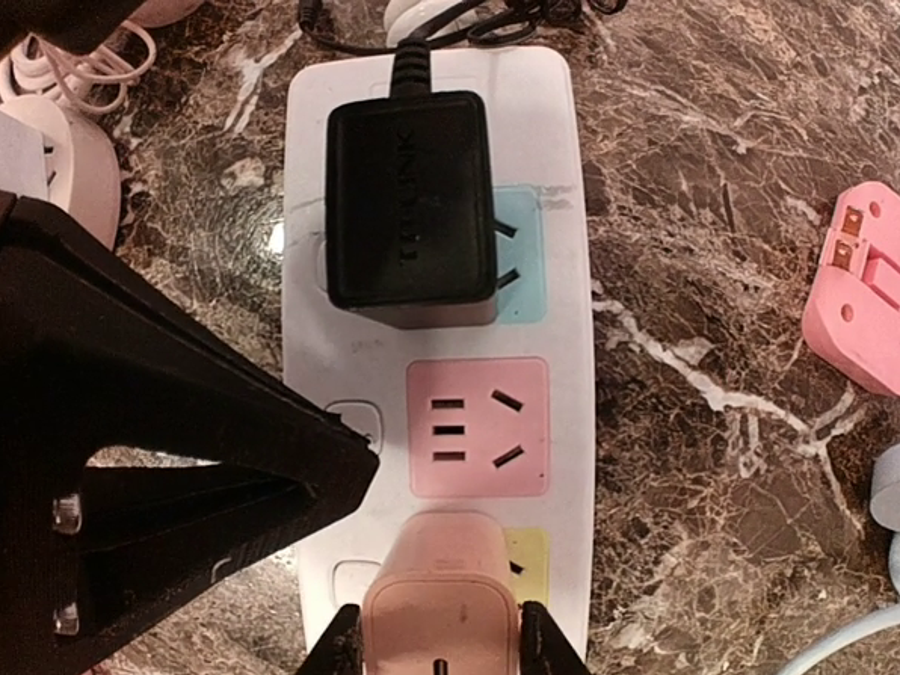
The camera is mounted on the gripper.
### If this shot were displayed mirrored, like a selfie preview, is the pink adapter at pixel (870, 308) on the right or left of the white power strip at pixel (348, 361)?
Left

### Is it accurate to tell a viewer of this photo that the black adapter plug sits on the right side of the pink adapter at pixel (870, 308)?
No

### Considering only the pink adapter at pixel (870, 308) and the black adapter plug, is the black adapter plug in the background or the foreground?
The foreground

